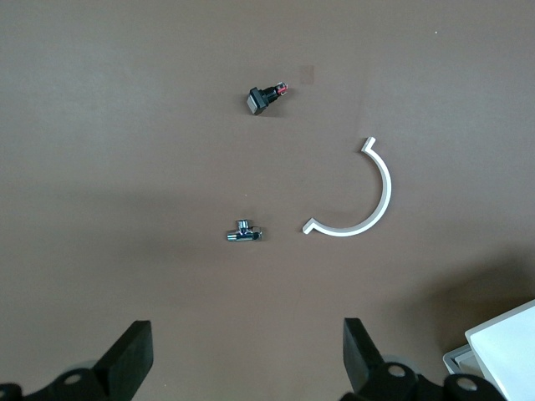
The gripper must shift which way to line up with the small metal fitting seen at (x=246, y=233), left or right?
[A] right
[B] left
[B] left
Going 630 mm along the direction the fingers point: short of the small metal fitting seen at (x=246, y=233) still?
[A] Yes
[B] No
[B] No
